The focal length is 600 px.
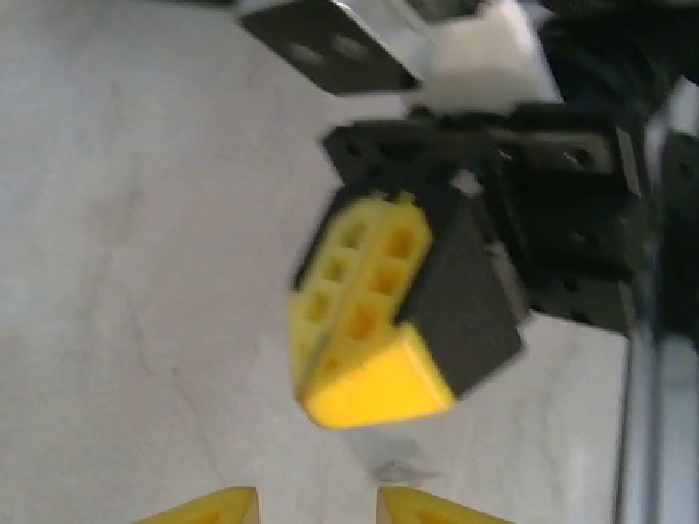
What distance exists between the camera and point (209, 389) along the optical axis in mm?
380

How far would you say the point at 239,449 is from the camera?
14.17 inches

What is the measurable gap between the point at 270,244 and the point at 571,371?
0.742ft

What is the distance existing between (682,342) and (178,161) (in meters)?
0.397

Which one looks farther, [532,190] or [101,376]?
[101,376]

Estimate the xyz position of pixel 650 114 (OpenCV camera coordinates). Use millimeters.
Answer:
(99, -49, 207)

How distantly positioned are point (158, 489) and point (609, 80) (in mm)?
310

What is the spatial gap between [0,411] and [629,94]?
0.381 meters

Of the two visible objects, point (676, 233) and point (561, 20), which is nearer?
point (561, 20)

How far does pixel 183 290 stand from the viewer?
421 millimetres

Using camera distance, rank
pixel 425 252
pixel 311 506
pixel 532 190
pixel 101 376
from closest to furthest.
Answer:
pixel 425 252, pixel 532 190, pixel 311 506, pixel 101 376

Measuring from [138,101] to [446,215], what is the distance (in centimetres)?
44.3

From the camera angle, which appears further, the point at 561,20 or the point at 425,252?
the point at 561,20

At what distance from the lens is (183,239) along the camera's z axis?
1.460 ft

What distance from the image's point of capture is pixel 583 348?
1.352 ft

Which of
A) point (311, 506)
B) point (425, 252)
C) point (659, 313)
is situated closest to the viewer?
point (425, 252)

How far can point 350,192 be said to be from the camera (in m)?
0.188

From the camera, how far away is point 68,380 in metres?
0.378

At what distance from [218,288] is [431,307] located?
294 millimetres

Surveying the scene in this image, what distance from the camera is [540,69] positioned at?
0.545 ft

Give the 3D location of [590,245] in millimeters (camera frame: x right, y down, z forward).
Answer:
(66, -4, 170)

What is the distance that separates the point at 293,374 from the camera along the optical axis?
0.552 ft

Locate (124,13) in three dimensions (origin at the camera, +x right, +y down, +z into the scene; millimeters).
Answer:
(-223, -247, 595)
